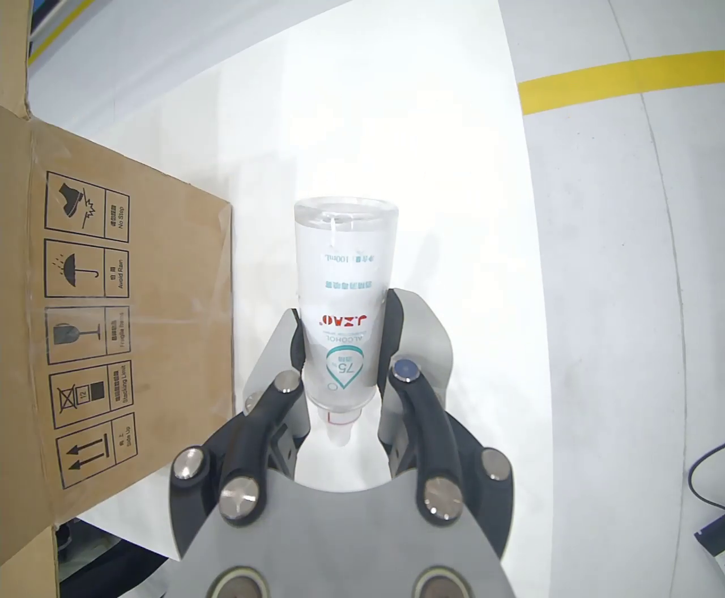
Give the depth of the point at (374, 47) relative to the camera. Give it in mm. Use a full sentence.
From where the picture was taken, the point at (374, 47) is about 232 millimetres away.
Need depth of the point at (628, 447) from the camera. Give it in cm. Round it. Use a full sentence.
The camera sees the point at (628, 447) at a depth of 69 centimetres.
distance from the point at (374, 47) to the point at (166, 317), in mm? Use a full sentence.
Between the point at (374, 47) and the point at (166, 317), the distance is 297 millimetres.
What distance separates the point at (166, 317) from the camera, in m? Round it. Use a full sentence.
The point at (166, 317) lies at roughly 0.22 metres from the camera.
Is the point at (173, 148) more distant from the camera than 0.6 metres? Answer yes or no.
no
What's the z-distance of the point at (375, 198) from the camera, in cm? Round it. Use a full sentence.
From where the picture was taken, the point at (375, 198) is about 24 centimetres away.
